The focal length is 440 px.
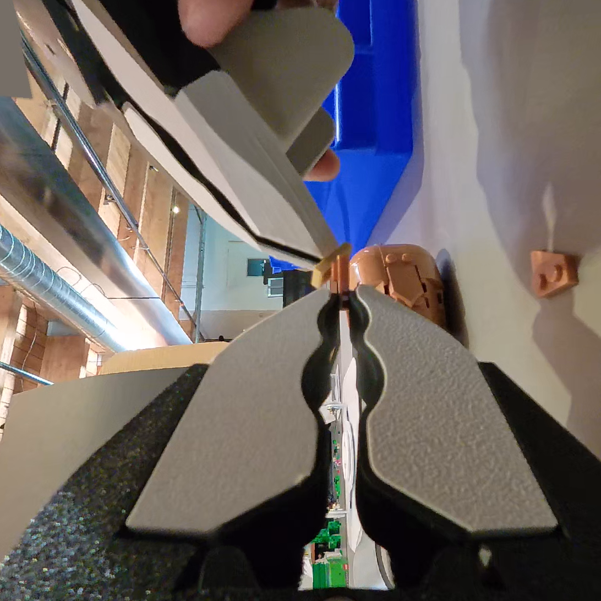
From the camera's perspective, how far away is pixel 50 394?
74.1 cm

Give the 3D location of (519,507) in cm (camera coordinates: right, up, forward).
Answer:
(3.3, -3.1, 6.2)

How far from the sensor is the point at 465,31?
200mm

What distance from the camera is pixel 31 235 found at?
11.992 ft

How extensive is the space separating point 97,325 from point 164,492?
456.4 cm

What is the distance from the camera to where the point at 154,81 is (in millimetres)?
115

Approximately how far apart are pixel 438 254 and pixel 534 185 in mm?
96

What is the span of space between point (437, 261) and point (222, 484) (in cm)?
19.3

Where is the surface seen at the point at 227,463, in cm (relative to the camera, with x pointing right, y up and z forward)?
(-1.2, -2.7, 7.4)

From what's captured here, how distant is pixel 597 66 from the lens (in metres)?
0.109

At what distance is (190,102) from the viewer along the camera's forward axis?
0.115 m

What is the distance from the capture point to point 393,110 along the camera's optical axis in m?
0.284

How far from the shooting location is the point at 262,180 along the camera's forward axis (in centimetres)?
12.1

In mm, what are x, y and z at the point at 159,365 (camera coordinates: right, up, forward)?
(-202, -99, 673)

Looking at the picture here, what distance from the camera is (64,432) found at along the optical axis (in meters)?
0.695
